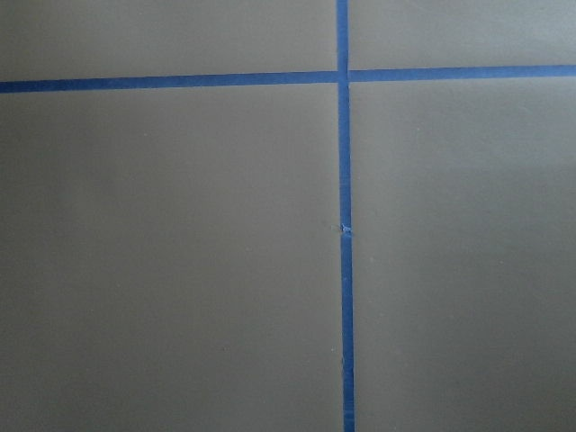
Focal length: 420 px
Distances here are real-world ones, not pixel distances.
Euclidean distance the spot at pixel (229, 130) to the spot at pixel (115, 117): 10.1 centimeters
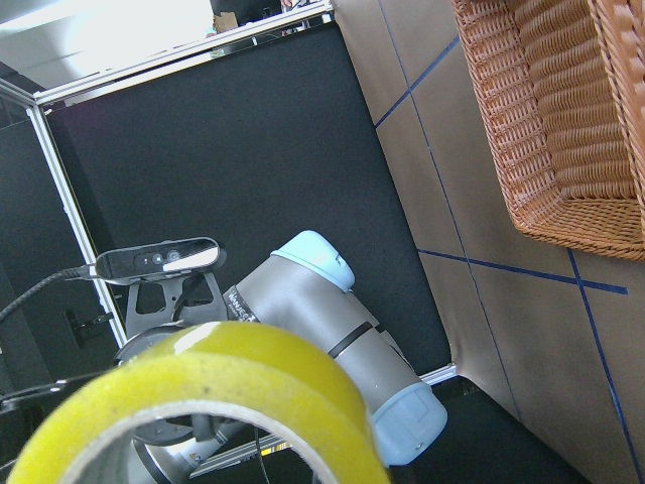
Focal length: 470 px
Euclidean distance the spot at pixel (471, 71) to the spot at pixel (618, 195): 23.3 centimeters
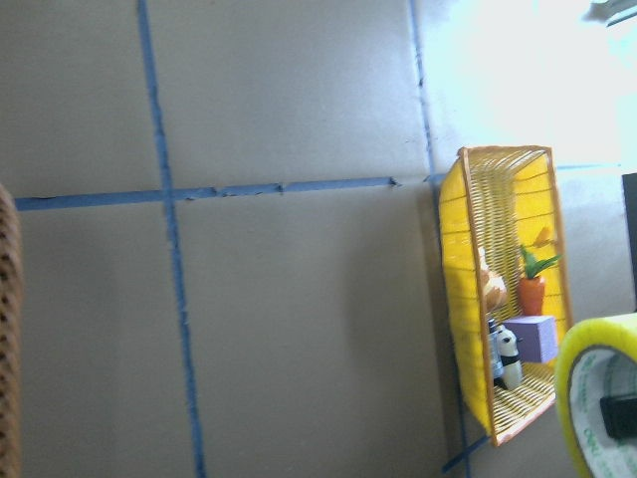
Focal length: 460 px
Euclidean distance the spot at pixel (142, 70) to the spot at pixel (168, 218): 12.6 centimeters
